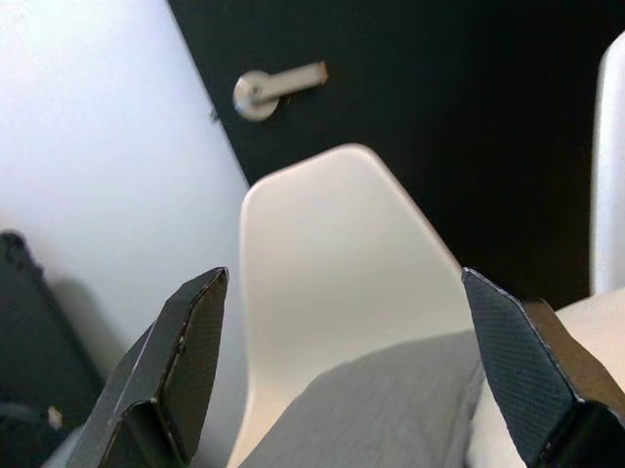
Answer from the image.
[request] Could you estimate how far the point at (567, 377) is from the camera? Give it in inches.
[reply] 2.7 in
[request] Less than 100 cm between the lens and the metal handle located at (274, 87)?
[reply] yes
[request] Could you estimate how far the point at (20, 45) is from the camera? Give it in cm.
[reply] 66.4 cm
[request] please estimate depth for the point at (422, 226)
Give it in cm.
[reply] 55.3 cm
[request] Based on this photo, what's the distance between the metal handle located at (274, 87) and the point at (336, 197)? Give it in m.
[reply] 0.197 m
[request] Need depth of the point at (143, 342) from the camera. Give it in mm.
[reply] 76 mm
